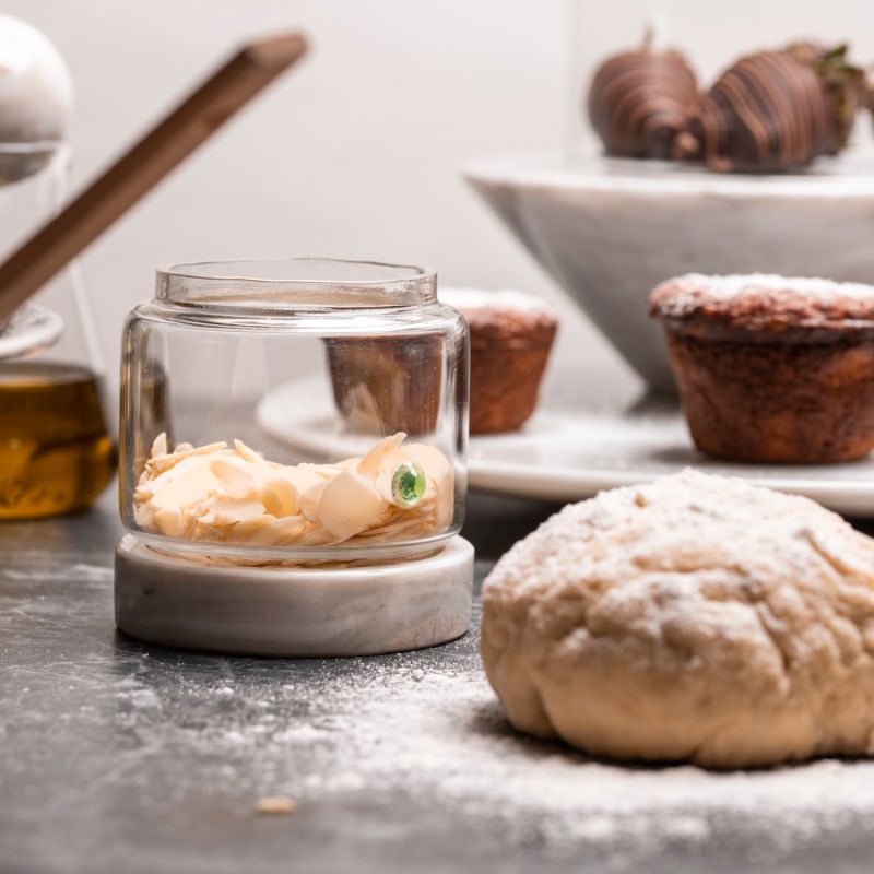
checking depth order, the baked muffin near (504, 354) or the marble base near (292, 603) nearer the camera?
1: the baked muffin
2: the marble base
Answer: 2
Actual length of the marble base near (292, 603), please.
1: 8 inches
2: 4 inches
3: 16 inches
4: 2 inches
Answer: 2
